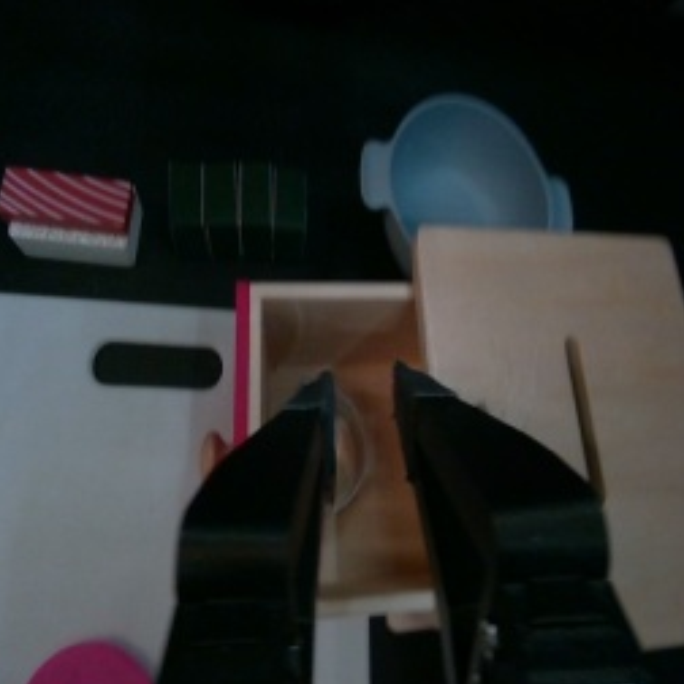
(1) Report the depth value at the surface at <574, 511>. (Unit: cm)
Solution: 7.2 centimetres
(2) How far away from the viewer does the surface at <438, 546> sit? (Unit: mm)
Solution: 109 millimetres
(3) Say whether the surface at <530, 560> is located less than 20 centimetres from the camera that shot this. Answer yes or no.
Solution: yes
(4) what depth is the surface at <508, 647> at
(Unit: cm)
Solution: 6.8 centimetres
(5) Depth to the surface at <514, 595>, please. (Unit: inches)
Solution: 2.7 inches
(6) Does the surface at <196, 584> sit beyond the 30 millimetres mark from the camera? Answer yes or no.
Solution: yes
